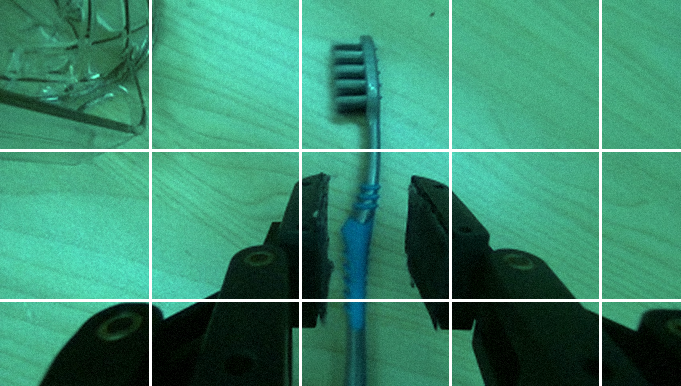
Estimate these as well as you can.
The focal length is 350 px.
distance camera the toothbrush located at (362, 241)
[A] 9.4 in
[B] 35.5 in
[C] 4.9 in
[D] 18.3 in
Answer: [C] 4.9 in
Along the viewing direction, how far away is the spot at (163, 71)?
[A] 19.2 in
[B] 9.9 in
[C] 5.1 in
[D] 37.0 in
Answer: [C] 5.1 in
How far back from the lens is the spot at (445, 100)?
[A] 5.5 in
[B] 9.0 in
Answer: [A] 5.5 in
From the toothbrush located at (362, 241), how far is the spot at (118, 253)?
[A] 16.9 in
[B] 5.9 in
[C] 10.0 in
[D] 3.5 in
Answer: [D] 3.5 in
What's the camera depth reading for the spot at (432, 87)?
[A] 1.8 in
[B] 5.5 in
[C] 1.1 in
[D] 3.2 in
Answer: [B] 5.5 in
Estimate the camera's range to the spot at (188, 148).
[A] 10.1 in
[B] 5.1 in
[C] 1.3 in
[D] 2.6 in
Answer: [B] 5.1 in
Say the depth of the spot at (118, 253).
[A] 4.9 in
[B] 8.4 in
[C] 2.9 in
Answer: [A] 4.9 in
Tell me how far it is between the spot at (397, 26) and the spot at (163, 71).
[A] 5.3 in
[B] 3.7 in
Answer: [B] 3.7 in
